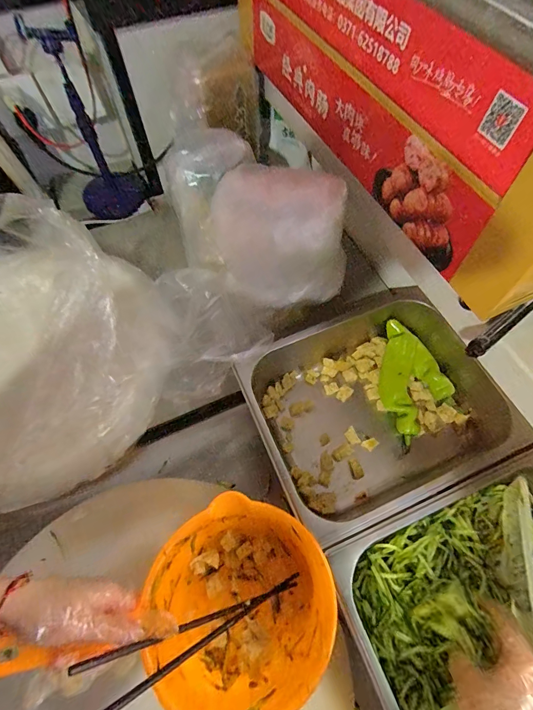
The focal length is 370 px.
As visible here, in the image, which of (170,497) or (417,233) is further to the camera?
(170,497)

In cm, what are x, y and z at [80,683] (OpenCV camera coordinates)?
(-15.7, 27.9, 31.0)

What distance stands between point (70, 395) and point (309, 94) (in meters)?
0.469

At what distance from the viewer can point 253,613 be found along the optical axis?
42.0 centimetres

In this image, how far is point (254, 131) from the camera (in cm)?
65.8

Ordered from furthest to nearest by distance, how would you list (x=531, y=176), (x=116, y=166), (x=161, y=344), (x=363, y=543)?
1. (x=116, y=166)
2. (x=161, y=344)
3. (x=363, y=543)
4. (x=531, y=176)

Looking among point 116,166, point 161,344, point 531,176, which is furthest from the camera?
point 116,166

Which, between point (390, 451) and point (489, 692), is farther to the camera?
point (390, 451)

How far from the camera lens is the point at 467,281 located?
32.7cm

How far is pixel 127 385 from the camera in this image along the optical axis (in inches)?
20.71

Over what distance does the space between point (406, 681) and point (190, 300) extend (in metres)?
0.521

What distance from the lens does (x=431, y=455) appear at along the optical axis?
0.522 meters

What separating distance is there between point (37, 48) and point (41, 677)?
3.130ft

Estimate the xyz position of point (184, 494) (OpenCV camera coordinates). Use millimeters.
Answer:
(-118, 202, 526)

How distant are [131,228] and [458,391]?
0.677 m

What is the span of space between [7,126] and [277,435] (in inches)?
27.78

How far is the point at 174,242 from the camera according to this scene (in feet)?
2.443

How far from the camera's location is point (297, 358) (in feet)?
1.921

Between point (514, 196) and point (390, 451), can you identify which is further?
point (390, 451)

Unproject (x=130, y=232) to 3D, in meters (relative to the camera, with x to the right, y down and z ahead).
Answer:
(-0.271, -0.245, 0.746)

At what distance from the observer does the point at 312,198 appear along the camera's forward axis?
1.374 feet

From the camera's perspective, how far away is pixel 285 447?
54.5cm

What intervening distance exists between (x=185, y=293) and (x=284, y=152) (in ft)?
1.304
